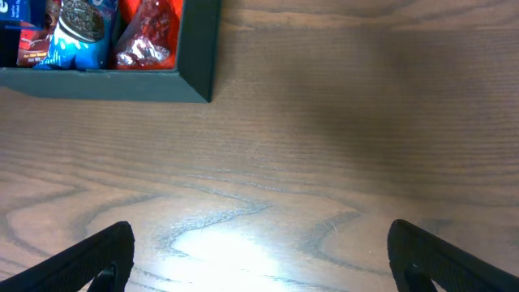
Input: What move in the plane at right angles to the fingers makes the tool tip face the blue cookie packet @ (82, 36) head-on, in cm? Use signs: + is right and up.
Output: -14.7, +6.3
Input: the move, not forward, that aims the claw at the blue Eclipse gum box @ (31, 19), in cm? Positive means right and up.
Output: -20.6, +7.7
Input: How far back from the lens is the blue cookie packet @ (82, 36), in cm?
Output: 21.8
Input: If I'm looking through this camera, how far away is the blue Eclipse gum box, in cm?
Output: 23.7
